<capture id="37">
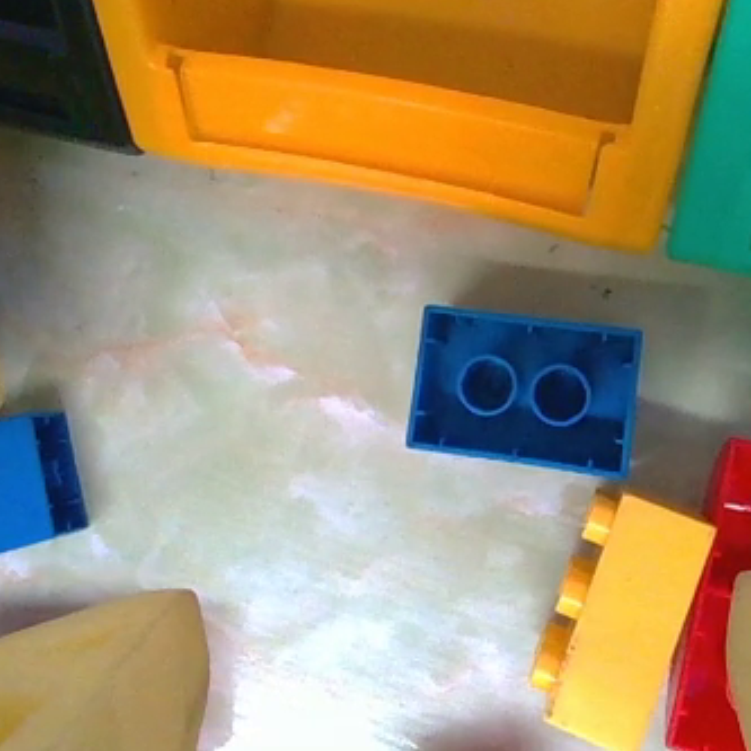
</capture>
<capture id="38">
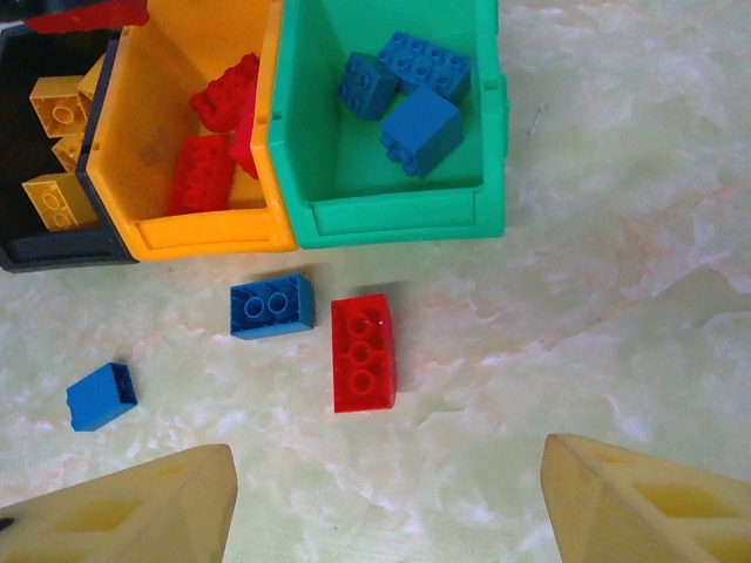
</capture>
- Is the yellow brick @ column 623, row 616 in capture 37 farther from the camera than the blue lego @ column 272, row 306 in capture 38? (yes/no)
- no
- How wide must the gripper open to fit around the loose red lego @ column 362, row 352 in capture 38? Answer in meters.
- 0.035 meters
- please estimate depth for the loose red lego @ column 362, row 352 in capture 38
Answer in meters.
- 0.259 meters
